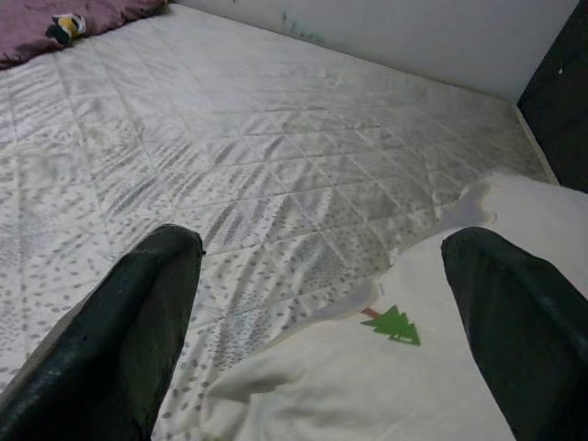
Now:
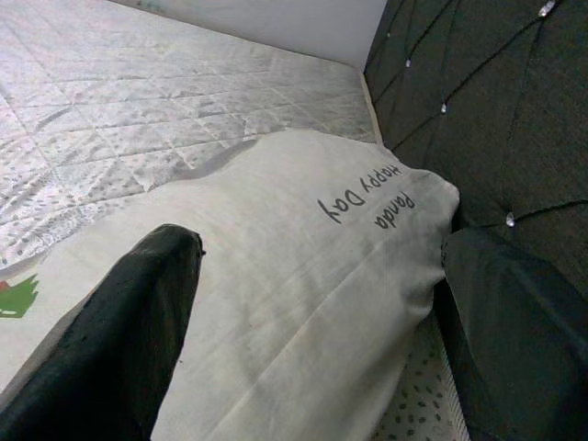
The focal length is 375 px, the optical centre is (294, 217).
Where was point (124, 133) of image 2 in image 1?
[331, 163]
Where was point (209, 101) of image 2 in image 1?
[387, 134]
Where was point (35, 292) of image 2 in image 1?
[411, 324]
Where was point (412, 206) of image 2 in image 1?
out of view
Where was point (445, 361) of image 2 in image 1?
out of view
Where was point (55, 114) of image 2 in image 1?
[274, 142]
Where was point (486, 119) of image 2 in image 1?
out of view
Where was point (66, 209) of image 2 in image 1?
[312, 234]
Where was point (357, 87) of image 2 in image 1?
[515, 123]
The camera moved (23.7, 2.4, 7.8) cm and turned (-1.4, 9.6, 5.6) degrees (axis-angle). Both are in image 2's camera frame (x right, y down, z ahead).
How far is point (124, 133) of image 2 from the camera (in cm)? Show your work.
Match in image 1: (331, 163)
Lens distortion: small
Without the rotation = (331, 163) rotated by (1.4, -9.6, -5.6) degrees = (262, 153)
Parallax in x = 262 - 124 = 138 px
Pixels from centre = 262 - 294 = -32 px
Depth = (focal length · move right - pixels from centre · move ahead) / parallax = (375 · 23.7 - (-32) · 7.8) / 138 = (8887.5 - (-249.6)) / 138 = 9137.1 / 138 = 66.2 cm
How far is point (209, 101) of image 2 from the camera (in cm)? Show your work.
Match in image 1: (387, 134)
Lens distortion: small
Without the rotation = (387, 134) rotated by (1.4, -9.6, -5.6) degrees = (314, 121)
Parallax in x = 314 - 209 = 105 px
Pixels from centre = 314 - 294 = 20 px
Depth = (focal length · move right - pixels from centre · move ahead) / parallax = (375 · 23.7 - 20 · 7.8) / 105 = (8887.5 - 156) / 105 = 8731.5 / 105 = 83.2 cm
